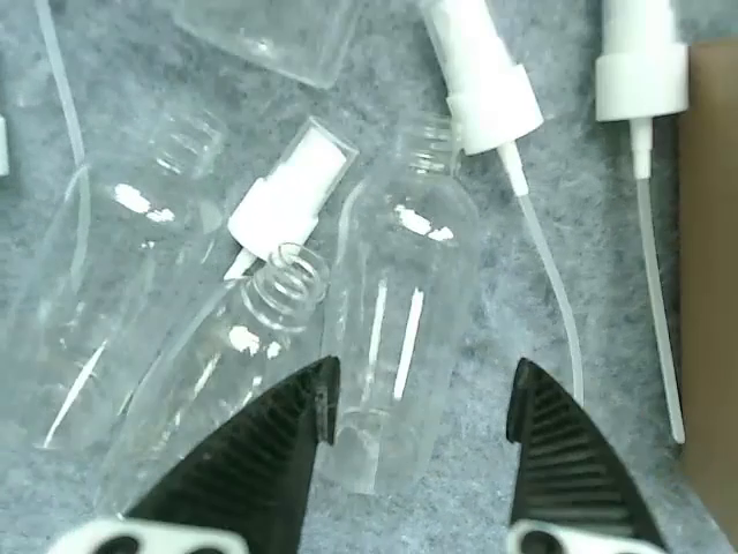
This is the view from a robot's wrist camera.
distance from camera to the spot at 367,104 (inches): 6.1
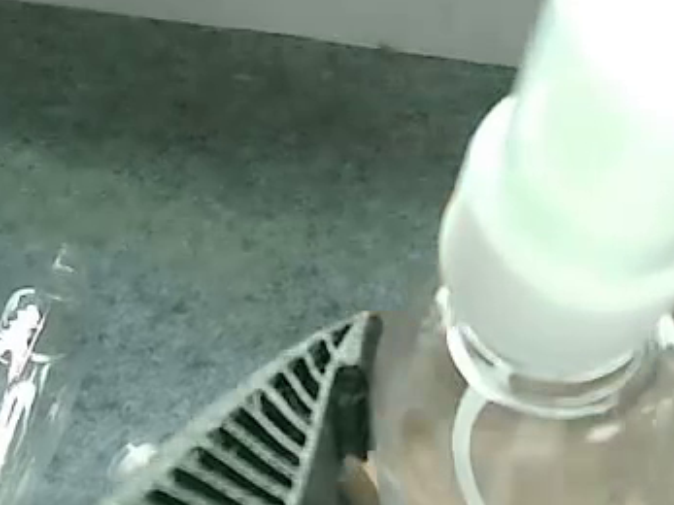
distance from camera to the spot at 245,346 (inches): 13.6
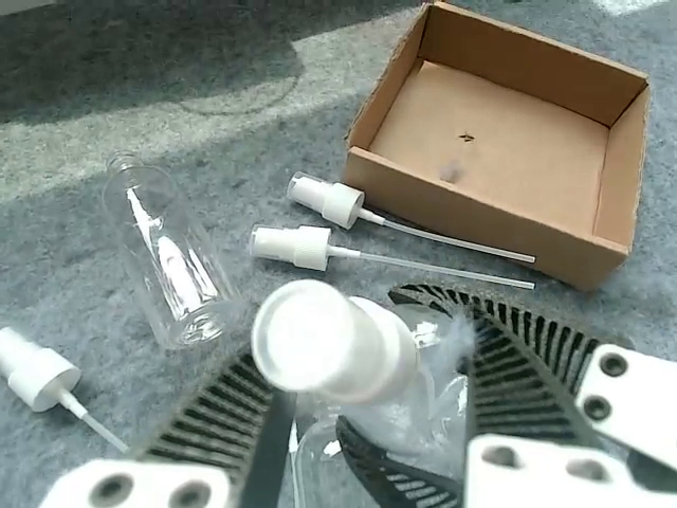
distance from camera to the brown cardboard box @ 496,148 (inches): 12.3
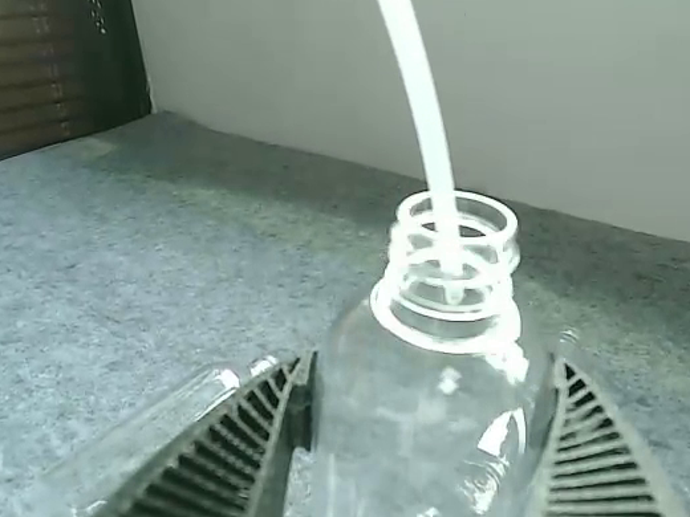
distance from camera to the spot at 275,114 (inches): 24.9
